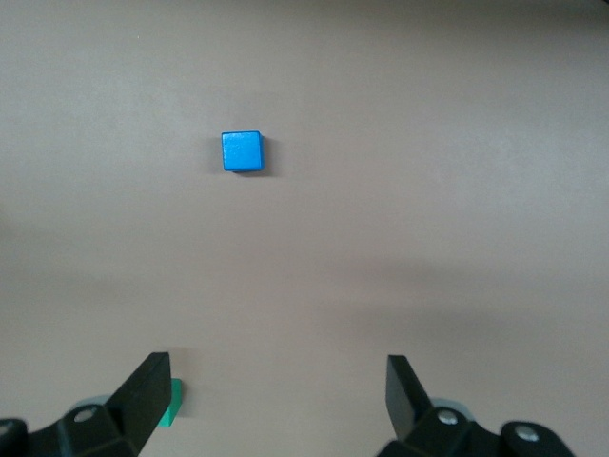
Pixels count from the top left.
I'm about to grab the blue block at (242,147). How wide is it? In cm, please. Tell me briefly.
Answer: Measured across, the blue block at (242,147) comes to 5.2 centimeters.
